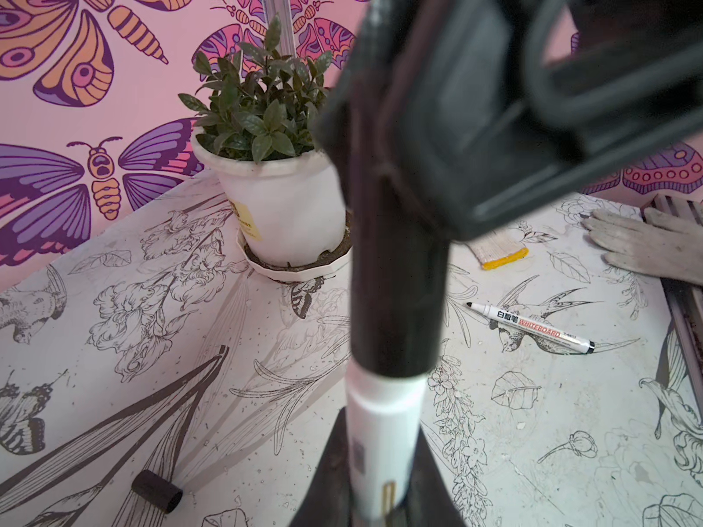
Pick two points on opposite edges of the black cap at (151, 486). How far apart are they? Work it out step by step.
Physical size ≈ 3.7 cm
Edge pixels: (136, 476), (177, 504)
Size in the image = √((177 - 136)² + (504 - 476)²) = 50 px
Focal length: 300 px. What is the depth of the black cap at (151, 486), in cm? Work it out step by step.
Distance = focal length · physical size / size in the image = 300 · 3.7 / 50 = 22.2 cm
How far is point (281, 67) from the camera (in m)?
0.265
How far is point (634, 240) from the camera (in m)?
0.412
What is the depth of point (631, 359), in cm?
29.9
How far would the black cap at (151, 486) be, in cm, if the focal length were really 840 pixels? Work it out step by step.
Distance = focal length · physical size / size in the image = 840 · 3.7 / 50 = 62.2 cm
